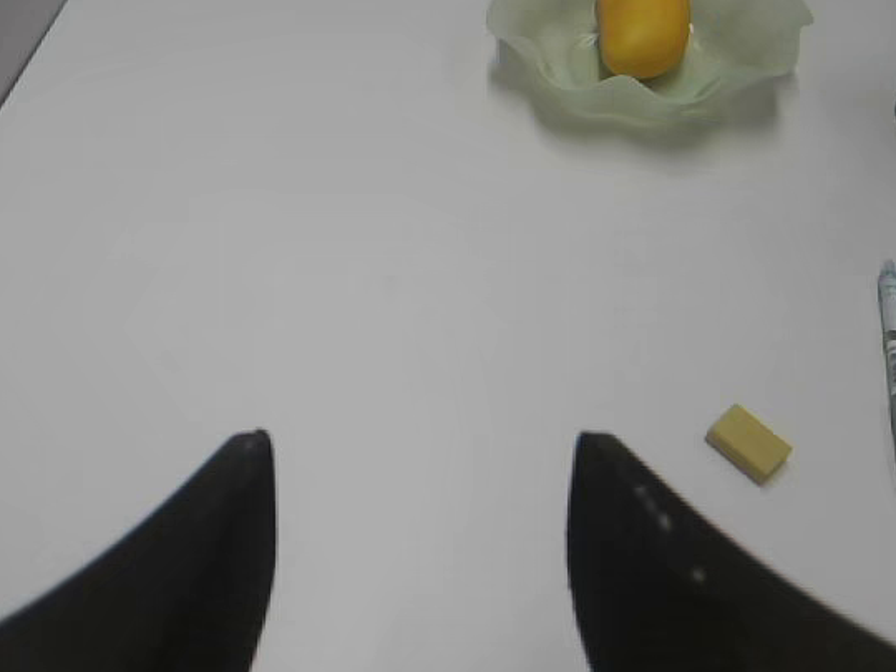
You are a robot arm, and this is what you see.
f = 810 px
**Question:** Approach-axis distance from fingertips to the eraser, please. Use cm. A rough figure will do.
**Answer:** About 23 centimetres

**Question:** For alignment with the eraser, is a left correction of the hand required? (yes/no)
**Answer:** No

